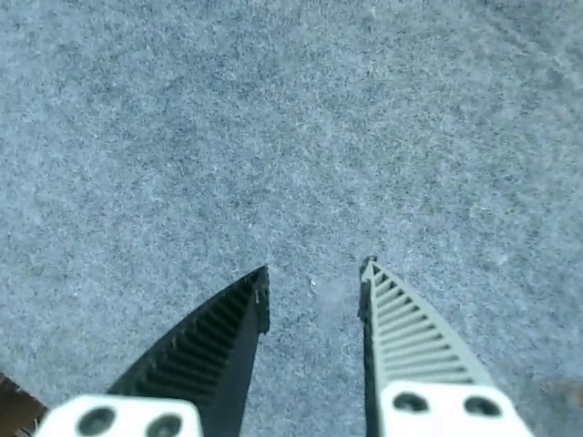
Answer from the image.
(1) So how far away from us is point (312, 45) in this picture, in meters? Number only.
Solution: 0.201
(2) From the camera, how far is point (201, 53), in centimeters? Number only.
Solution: 20.7
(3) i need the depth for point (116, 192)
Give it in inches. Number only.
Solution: 8.6
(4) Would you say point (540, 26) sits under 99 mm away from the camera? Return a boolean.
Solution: False
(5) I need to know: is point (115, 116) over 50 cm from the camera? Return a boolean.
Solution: False
